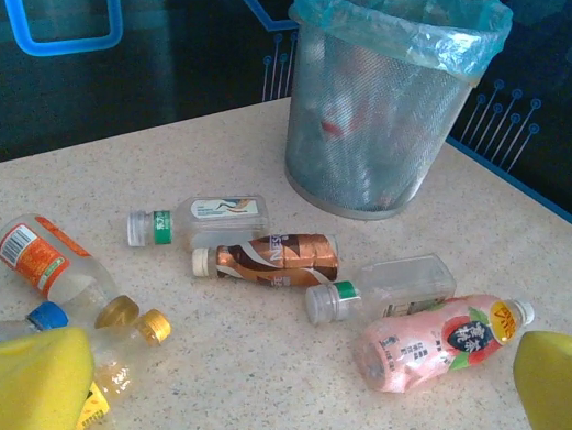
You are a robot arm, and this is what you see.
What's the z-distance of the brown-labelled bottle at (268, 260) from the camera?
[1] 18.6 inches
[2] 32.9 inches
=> [1] 18.6 inches
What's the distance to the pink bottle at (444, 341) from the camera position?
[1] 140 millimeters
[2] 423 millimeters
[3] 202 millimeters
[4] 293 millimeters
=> [2] 423 millimeters
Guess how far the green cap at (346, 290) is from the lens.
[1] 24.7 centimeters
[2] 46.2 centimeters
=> [2] 46.2 centimeters
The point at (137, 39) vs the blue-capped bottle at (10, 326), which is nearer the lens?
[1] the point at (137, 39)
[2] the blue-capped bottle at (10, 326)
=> [2] the blue-capped bottle at (10, 326)
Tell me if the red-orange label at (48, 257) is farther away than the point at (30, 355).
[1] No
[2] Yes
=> [2] Yes
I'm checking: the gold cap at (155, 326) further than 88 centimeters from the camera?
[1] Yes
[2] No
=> [2] No
